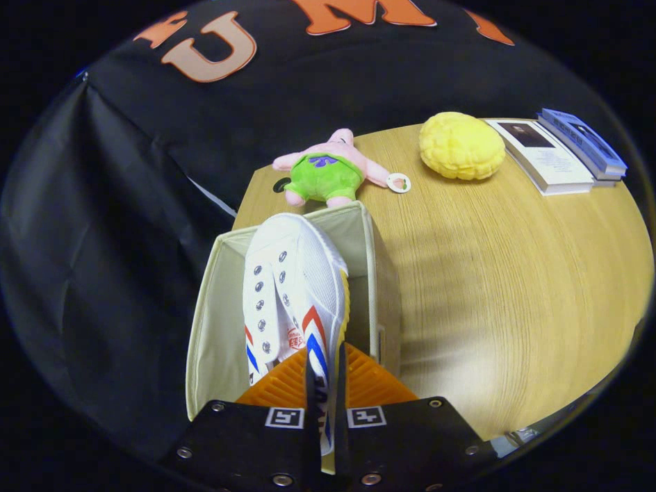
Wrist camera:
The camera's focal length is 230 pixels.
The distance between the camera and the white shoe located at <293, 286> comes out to 14.0 cm.
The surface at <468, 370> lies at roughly 20.6 cm from the camera.
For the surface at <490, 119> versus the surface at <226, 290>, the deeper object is the surface at <490, 119>.
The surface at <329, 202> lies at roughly 38.8 cm from the camera.
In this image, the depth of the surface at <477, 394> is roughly 17.8 cm.
